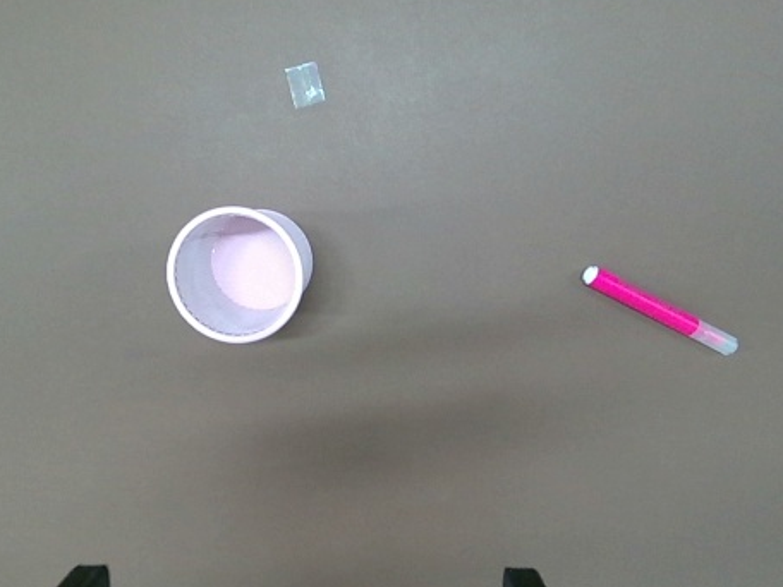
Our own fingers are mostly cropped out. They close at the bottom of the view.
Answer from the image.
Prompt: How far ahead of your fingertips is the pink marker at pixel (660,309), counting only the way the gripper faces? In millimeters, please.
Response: 354

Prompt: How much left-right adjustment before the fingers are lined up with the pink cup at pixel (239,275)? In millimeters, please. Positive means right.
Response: -78

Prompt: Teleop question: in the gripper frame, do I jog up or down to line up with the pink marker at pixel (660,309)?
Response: up

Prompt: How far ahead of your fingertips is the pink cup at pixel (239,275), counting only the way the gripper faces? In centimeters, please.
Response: 36.9

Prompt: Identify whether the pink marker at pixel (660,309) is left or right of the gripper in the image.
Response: right

